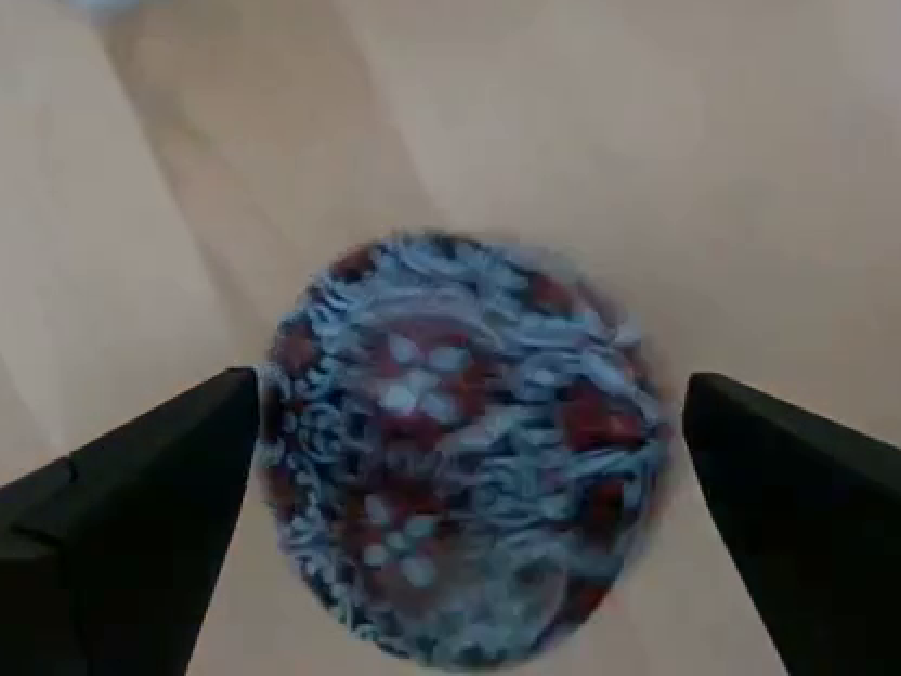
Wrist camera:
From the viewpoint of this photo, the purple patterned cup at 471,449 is 4 inches away.
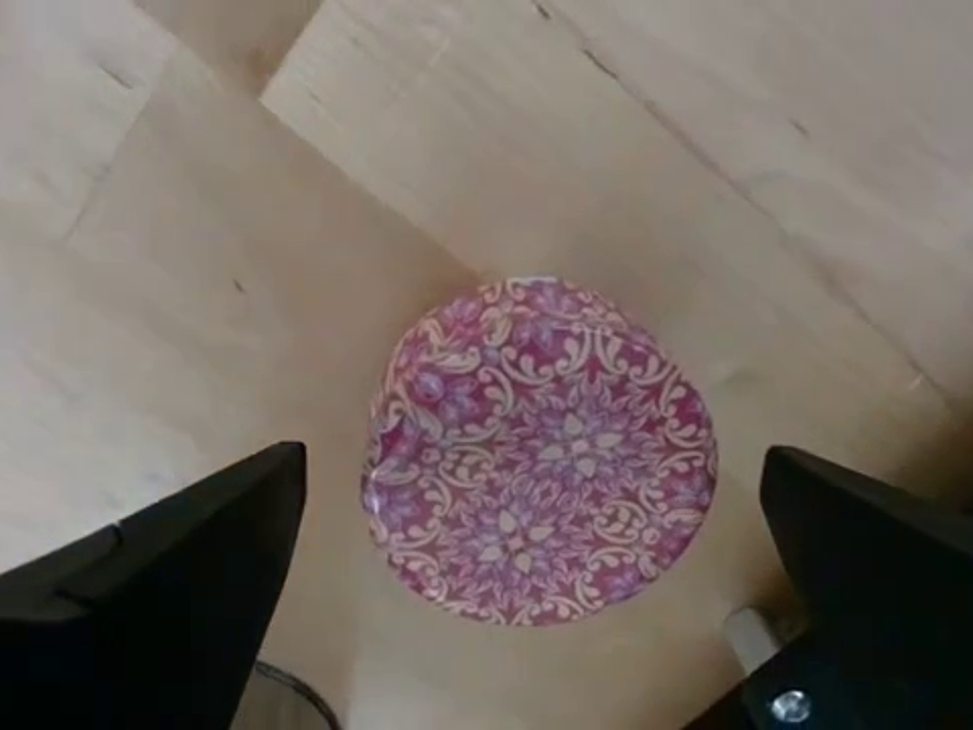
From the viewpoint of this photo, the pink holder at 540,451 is 4 inches away.
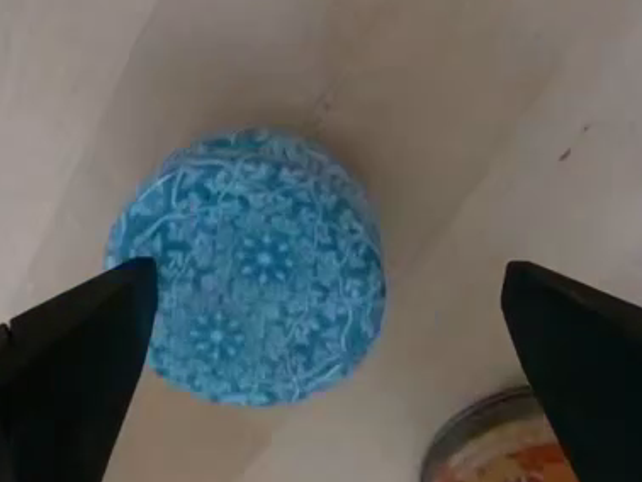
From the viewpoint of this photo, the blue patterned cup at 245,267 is 5 inches away.
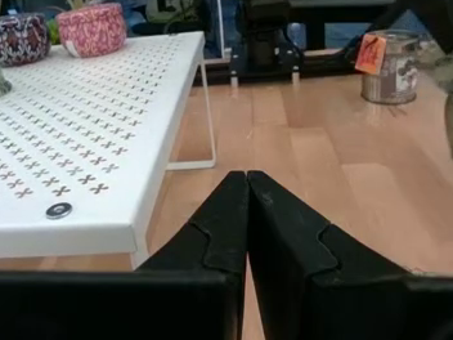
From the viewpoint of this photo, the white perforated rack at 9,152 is 9 inches away.
